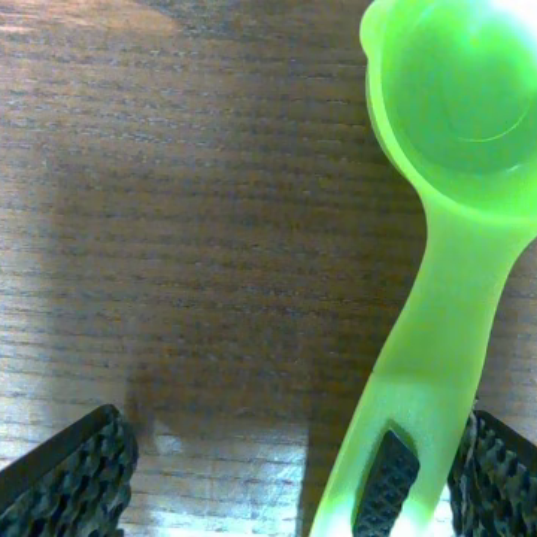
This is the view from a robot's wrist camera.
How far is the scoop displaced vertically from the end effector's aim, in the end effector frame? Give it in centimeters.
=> 6.3 centimetres up
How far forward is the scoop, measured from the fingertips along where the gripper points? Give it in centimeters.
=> 2.3 centimetres
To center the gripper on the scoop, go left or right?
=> right
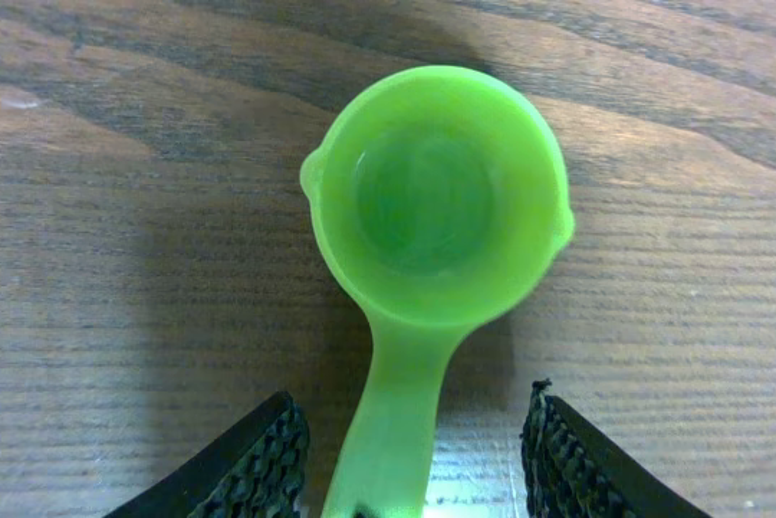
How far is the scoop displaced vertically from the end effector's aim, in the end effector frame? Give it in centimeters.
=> 4.2 centimetres up
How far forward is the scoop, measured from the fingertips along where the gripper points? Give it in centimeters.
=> 2.9 centimetres
